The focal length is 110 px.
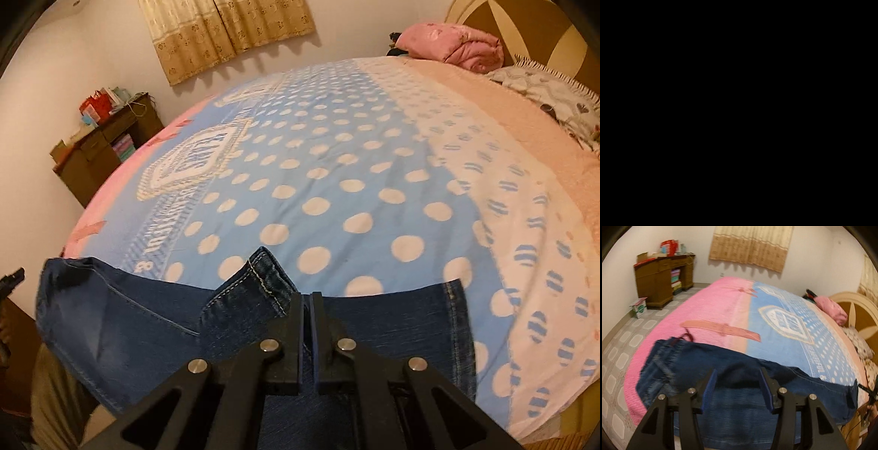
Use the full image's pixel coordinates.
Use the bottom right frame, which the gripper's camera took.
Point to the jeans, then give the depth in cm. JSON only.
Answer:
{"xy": [740, 407], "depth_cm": 19.9}

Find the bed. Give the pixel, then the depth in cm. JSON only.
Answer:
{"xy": [723, 309], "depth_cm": 43.8}

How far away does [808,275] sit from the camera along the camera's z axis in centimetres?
158.7

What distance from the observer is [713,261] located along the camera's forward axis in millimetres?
1699

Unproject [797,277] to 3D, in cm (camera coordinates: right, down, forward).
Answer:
(134.7, -145.3, 170.8)

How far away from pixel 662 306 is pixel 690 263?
3.573 ft

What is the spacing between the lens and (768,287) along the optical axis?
42.79 inches

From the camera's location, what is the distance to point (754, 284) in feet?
3.234

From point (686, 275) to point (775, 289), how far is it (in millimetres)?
1716

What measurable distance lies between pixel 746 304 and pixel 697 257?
2.179 m

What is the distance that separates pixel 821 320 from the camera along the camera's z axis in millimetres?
817

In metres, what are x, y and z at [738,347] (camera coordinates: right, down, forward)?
(0.005, 0.012, 0.315)

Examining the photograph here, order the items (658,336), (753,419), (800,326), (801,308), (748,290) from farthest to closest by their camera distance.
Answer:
(801,308) → (748,290) → (800,326) → (658,336) → (753,419)

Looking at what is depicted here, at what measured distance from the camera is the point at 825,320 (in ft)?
2.866

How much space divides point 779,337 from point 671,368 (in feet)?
1.323

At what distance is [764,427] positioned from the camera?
0.172 m

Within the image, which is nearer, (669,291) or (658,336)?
(658,336)

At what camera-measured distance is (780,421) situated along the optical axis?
4.6 cm

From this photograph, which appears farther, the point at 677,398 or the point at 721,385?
the point at 721,385
